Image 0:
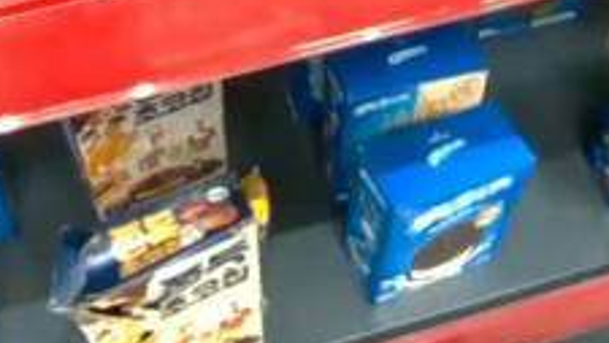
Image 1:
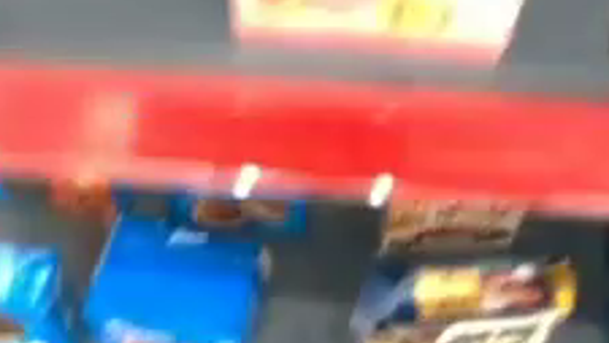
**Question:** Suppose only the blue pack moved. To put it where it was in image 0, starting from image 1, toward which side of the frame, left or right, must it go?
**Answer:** Right

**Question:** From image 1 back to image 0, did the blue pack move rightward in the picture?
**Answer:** Yes

